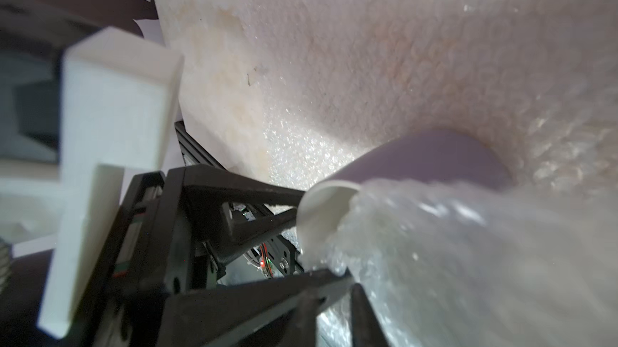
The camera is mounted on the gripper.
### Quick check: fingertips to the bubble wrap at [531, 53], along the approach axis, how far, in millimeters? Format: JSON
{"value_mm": 56}

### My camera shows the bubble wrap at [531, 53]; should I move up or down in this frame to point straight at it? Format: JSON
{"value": "up"}

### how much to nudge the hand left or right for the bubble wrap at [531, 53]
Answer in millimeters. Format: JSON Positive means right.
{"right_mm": 88}

